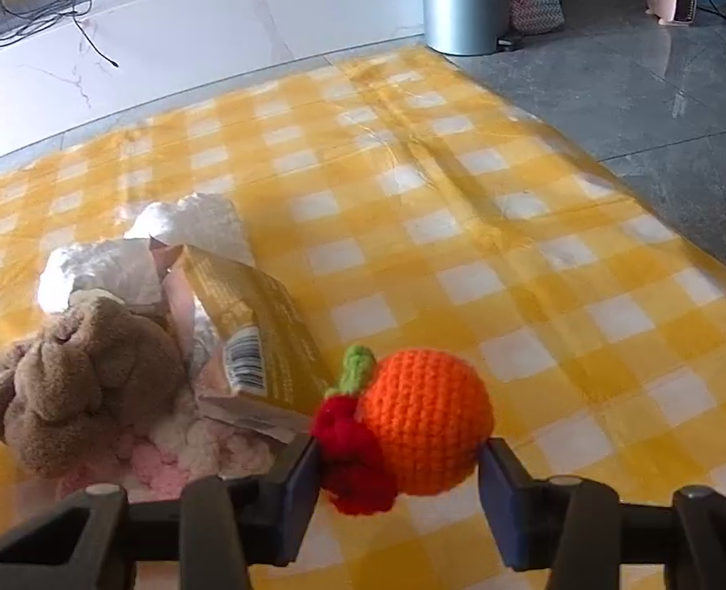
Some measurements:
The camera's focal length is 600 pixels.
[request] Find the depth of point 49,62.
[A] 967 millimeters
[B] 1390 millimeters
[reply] [B]
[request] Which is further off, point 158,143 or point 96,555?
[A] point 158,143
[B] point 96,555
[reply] [A]
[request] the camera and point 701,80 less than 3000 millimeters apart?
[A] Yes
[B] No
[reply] [A]
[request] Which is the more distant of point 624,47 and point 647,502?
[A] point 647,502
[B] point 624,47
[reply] [B]
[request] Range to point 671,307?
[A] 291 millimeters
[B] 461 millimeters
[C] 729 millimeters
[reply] [A]
